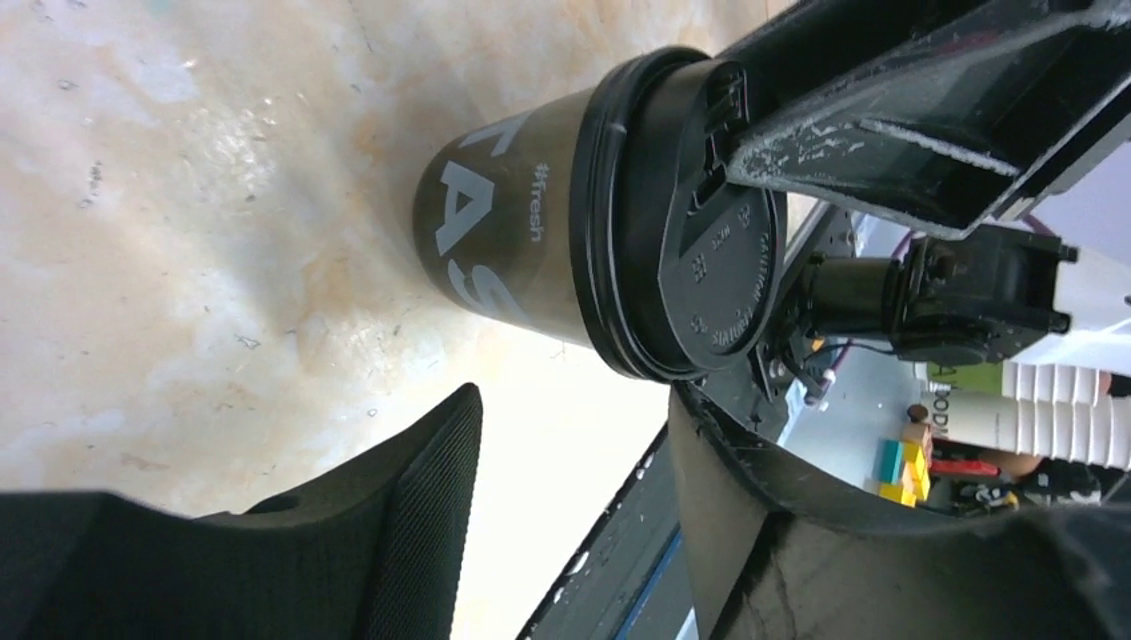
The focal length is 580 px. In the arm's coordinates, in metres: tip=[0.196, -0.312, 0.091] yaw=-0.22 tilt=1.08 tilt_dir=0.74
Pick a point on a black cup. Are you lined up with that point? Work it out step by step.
Black cup: at (595, 240)
Spot straight below the gripper: (409, 365)
Offset right in the picture ~ -0.016 m, after correcting for the viewing angle (in raw pixels, the point is right of the landing spot)
Offset up in the picture ~ 0.038 m
Picture right, in the arm's axes = (cos(yaw), sin(yaw)) = (cos(-0.22), sin(-0.22)) = (0.976, -0.218)
Picture up, in the arm's axes = (-sin(yaw), cos(yaw)) = (0.218, 0.976)
Move = offset right * picture right + offset up * picture up = -0.016 * (0.976, -0.218) + 0.038 * (0.218, 0.976) = (-0.007, 0.041) m
Target = tip + move = (0.196, -0.312) + (-0.007, 0.041) = (0.189, -0.271) m
Length of the move = sqrt((-0.007)**2 + 0.041**2) = 0.042 m
Lined up (within 0.02 m)? 0.042 >= 0.02, so no
